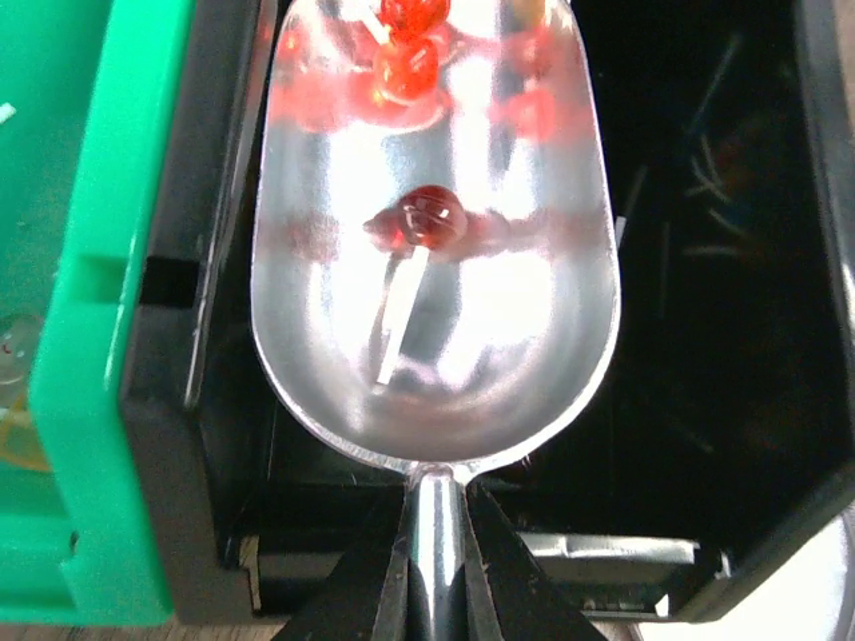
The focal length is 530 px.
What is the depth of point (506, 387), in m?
0.087
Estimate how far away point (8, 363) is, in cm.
13.7
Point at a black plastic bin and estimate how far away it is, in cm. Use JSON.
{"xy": [711, 446], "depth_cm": 12.2}
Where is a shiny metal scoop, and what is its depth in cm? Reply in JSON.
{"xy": [502, 357], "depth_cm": 9.1}
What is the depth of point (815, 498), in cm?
9.3
